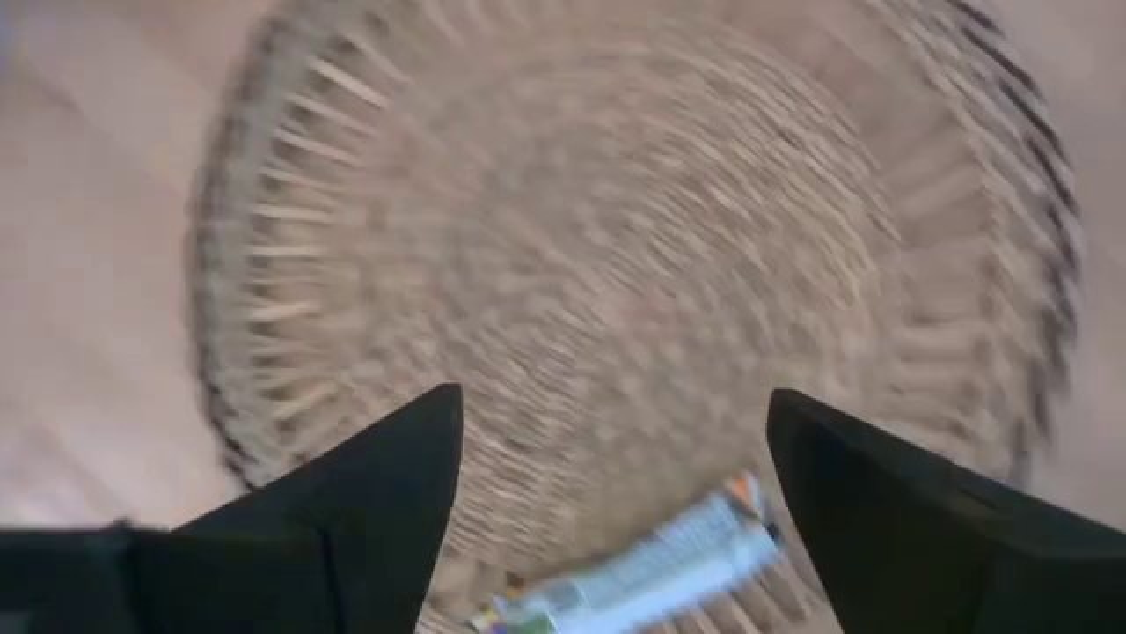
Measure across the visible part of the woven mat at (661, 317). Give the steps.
True span ≈ 36.2 cm
Edges: (194, 317), (1074, 317)
Span in the image = 1074 - 194 = 880 px
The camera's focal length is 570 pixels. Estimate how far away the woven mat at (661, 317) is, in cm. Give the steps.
Distance = focal length · true span / span in the image = 570 · 36.2 / 880 = 23.4 cm
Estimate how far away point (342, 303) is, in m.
0.247
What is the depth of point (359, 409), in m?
0.242
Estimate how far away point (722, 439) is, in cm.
21.6
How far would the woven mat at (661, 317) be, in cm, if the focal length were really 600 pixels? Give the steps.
Distance = focal length · true span / span in the image = 600 · 36.2 / 880 = 24.7 cm
